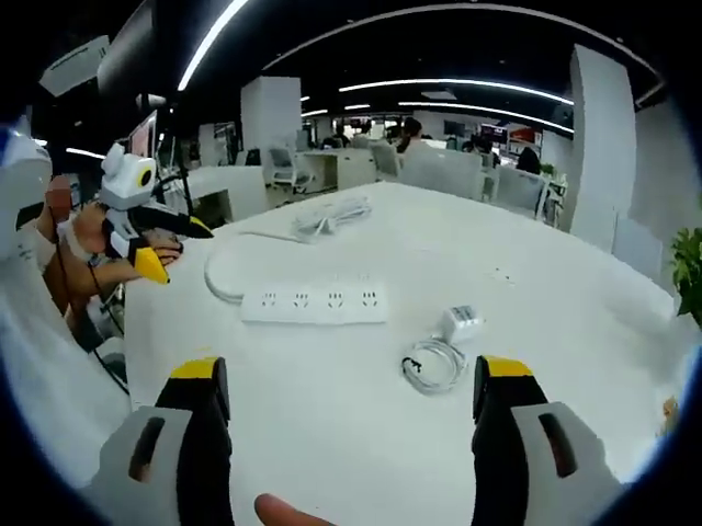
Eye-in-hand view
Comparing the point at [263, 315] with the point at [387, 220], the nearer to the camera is the point at [263, 315].
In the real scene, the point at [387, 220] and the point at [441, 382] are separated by 49 centimeters, point to point.
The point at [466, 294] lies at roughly 34 centimeters from the camera.
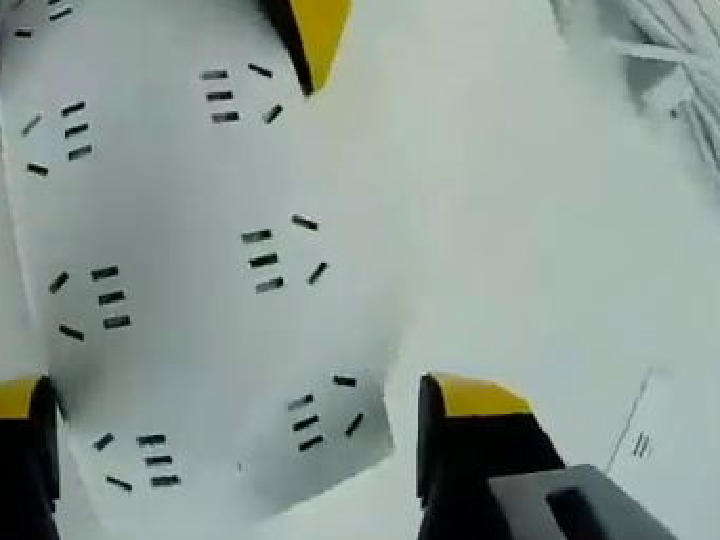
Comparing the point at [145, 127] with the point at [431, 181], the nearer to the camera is the point at [145, 127].
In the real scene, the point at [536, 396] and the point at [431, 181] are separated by 10 centimeters, point to point.
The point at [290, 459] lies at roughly 11 centimeters from the camera.
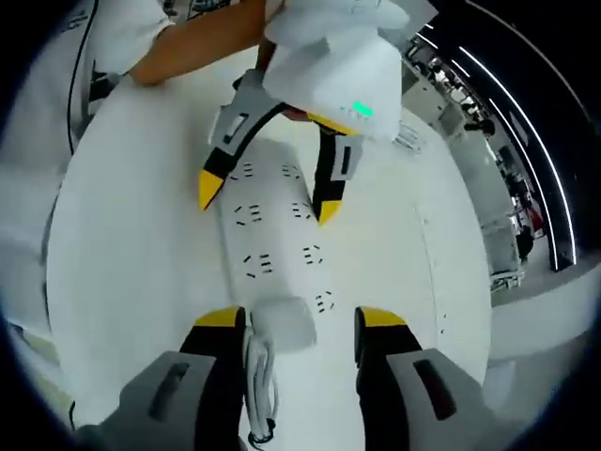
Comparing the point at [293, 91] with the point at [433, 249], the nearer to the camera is the point at [293, 91].
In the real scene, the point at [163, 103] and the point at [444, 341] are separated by 64 centimeters, point to point.
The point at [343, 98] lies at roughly 6 centimeters from the camera.
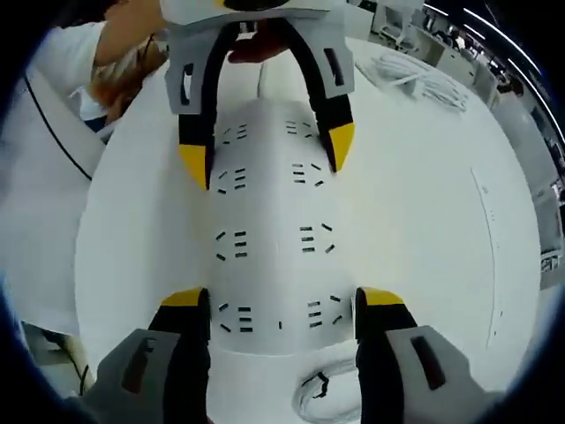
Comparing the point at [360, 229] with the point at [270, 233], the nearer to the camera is the point at [270, 233].
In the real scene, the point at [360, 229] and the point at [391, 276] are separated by 5 centimeters, point to point.
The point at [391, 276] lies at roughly 12 centimeters from the camera.
